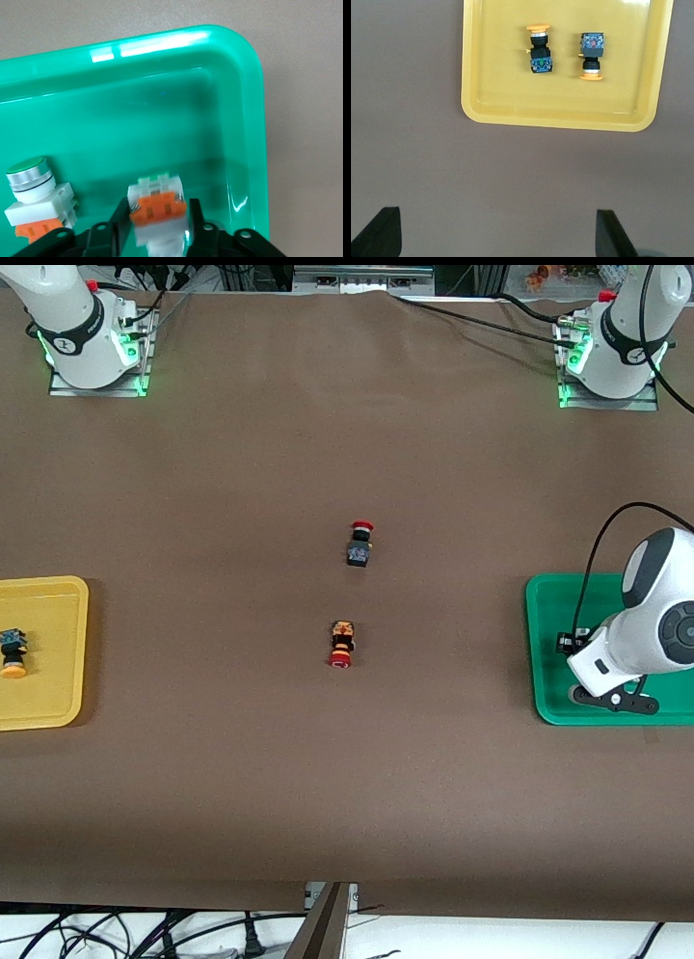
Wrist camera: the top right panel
How far off are the gripper fingertips from the yellow tray at pixel (496, 60)?
Answer:
Approx. 43.0 cm.
